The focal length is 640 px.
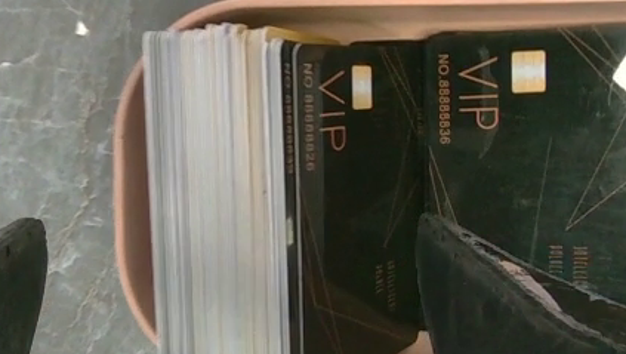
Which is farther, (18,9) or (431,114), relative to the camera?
(18,9)

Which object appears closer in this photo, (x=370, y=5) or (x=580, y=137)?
(x=370, y=5)

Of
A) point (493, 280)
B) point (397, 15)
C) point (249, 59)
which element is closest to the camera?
point (493, 280)

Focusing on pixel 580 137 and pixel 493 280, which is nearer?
pixel 493 280

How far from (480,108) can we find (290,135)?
63 mm

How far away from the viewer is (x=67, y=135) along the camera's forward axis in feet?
0.699

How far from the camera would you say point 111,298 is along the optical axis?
21.8 cm

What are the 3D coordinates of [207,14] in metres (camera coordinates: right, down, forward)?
(-0.026, -0.040, 0.154)

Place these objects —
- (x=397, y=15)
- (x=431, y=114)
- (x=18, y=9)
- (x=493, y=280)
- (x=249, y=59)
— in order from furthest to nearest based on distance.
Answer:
(x=18, y=9) → (x=431, y=114) → (x=397, y=15) → (x=249, y=59) → (x=493, y=280)

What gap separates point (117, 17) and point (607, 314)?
169 mm

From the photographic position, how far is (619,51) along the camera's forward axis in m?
0.175

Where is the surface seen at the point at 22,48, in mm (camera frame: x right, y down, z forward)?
(-101, -45, 212)

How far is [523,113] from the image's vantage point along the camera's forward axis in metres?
0.179

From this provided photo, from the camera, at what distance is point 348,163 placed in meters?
0.163

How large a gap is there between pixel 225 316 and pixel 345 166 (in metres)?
0.047

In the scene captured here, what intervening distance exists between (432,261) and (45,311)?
151 millimetres

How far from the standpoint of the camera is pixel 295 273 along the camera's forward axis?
5.83 inches

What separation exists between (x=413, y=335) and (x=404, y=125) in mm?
61

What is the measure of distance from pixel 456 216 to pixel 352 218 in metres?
0.036

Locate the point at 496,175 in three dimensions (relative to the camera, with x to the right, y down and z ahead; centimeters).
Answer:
(4.9, -0.1, 18.2)

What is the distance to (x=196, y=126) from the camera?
0.472 ft

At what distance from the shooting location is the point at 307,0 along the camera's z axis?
151 millimetres

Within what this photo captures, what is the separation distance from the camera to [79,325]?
0.222 metres
